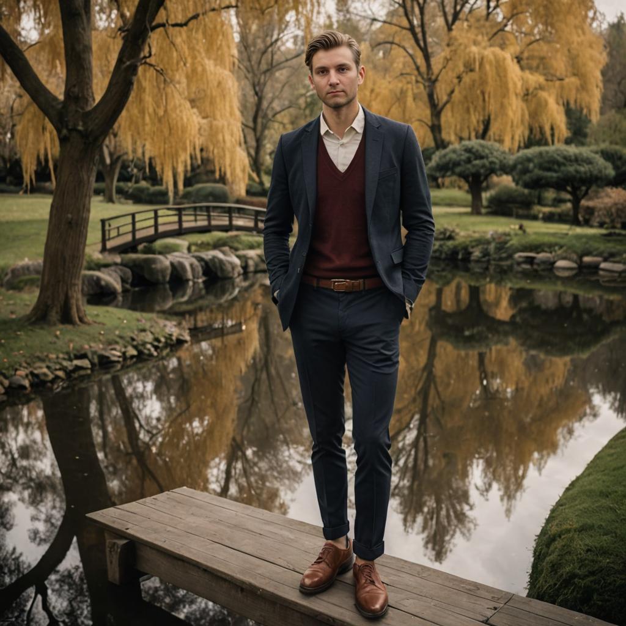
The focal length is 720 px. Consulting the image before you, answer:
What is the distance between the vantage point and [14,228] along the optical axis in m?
18.0

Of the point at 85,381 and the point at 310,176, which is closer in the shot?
the point at 310,176

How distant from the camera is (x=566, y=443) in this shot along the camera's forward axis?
228 inches

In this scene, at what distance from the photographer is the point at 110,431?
619 centimetres

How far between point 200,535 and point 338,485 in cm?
85

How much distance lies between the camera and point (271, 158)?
32.8 m

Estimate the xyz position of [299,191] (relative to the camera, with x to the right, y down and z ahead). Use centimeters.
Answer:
(-5, -46, 271)

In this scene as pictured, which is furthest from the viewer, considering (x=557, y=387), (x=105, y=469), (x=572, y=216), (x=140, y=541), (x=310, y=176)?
(x=572, y=216)

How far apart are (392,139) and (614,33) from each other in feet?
119

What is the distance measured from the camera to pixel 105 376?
794cm

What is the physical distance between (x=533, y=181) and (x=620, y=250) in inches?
174

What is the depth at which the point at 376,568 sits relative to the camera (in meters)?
2.84

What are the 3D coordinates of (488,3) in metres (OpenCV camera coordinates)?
(6.01, -10.56, 24.56)

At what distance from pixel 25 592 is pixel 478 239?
58.2 feet

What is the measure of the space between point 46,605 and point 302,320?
1992 millimetres

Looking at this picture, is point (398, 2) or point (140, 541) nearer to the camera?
point (140, 541)

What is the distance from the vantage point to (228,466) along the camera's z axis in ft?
17.4

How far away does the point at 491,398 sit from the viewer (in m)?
6.98

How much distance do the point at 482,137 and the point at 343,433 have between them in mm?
24416

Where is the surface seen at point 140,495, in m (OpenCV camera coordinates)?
(-1.15, 1.22, 4.79)

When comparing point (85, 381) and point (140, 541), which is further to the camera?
point (85, 381)

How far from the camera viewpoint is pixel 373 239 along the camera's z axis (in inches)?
101

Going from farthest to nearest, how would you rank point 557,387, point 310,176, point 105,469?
point 557,387, point 105,469, point 310,176
